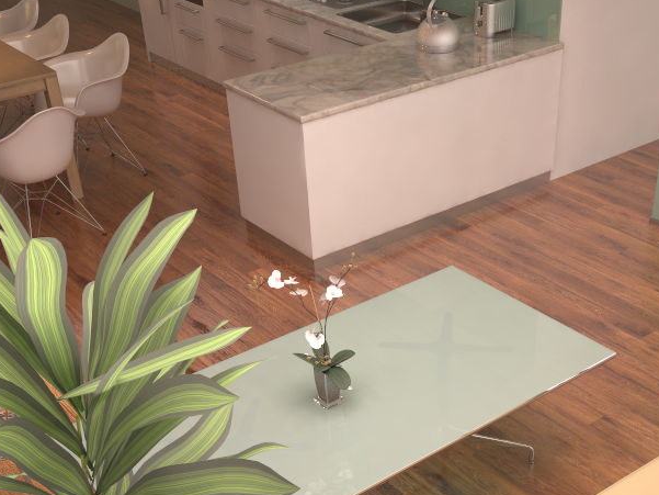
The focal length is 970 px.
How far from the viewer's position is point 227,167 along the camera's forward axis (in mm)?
6894

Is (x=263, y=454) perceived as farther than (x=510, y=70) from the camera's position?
No

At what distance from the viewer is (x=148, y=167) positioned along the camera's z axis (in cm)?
696

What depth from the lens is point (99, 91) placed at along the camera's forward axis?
21.1ft

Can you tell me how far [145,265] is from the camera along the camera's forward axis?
59.7 inches

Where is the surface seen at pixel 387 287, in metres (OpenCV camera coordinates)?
(0.32, 0.21, 5.29)

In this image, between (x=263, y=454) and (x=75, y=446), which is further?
(x=263, y=454)

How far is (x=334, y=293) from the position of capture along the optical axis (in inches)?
126

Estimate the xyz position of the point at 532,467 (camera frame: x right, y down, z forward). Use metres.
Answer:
(0.83, 0.90, 3.87)

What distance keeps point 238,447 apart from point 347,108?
8.01 ft

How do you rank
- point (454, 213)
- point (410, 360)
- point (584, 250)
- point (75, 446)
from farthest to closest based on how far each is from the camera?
point (454, 213) → point (584, 250) → point (410, 360) → point (75, 446)

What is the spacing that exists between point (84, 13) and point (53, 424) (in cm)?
990

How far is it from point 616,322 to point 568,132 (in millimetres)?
1909

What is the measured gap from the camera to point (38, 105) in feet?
22.1

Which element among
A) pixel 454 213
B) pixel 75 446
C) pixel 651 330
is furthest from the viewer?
pixel 454 213

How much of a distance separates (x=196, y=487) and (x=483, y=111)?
467cm

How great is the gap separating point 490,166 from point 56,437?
484 centimetres

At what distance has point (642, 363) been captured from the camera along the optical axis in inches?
177

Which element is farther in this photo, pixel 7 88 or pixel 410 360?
pixel 7 88

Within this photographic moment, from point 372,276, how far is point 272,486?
13.2ft

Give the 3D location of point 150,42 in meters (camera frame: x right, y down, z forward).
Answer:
(-1.55, -1.76, 9.02)

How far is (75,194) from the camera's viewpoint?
21.3 ft

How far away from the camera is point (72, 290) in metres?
5.44
